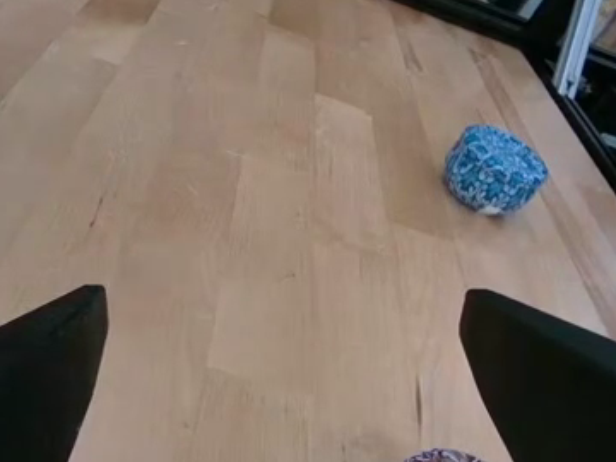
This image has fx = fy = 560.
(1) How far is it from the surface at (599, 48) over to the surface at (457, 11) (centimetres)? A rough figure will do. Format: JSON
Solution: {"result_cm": 20}
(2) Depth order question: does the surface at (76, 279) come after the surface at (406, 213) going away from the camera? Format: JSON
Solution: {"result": false}
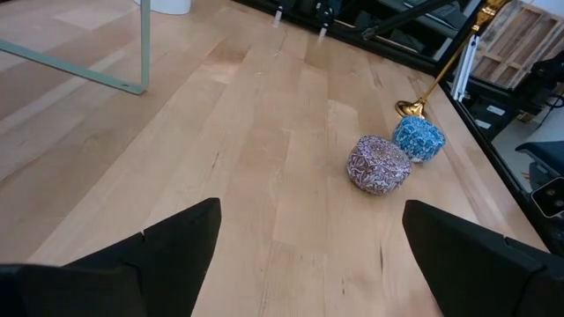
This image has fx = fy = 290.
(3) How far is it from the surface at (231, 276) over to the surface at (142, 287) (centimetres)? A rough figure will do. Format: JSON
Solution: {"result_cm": 15}
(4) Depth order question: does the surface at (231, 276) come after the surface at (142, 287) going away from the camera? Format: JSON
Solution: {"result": true}
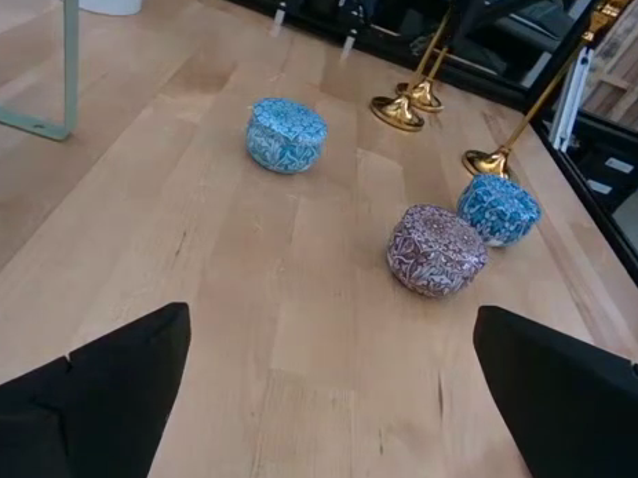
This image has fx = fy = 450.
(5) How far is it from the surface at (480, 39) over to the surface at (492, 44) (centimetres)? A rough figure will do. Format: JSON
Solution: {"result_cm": 3}
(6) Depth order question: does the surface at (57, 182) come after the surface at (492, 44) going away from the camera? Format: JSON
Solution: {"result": false}
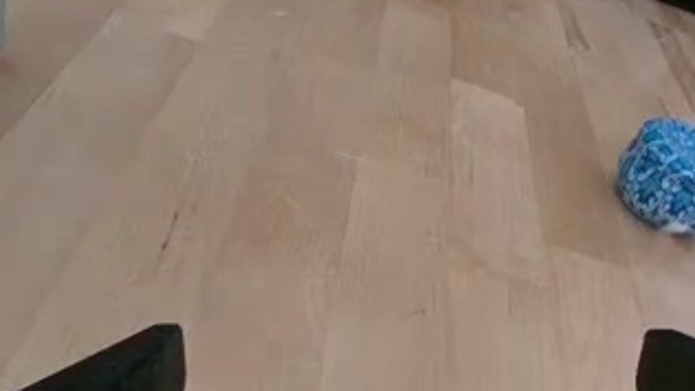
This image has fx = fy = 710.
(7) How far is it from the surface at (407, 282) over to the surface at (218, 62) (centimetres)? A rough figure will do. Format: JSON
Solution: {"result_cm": 16}
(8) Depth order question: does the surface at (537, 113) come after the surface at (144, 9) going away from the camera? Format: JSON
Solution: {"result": true}
